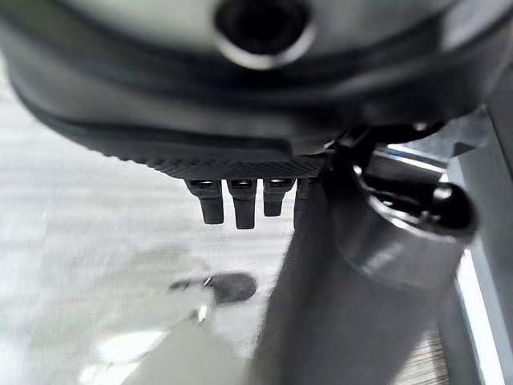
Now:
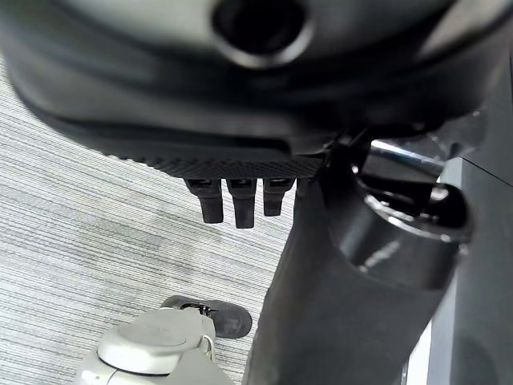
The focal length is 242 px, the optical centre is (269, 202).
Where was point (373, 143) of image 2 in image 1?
moved
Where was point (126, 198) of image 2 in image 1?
hidden
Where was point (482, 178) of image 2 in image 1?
hidden
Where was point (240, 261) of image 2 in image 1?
hidden
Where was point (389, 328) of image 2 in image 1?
on the gripper
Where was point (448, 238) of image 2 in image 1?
on the gripper
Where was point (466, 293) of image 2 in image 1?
[486, 174]
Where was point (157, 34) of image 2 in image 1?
on the gripper
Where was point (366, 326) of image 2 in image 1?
on the gripper
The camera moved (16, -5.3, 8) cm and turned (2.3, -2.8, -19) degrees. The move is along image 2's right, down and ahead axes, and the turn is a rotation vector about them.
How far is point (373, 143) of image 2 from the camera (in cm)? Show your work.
Same point in image 1: it moved, so can't triangulate
Depth ≈ 5.7 cm
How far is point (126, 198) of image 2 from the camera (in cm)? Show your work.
Same point in image 1: hidden, so can't triangulate
Depth ≈ 49.5 cm
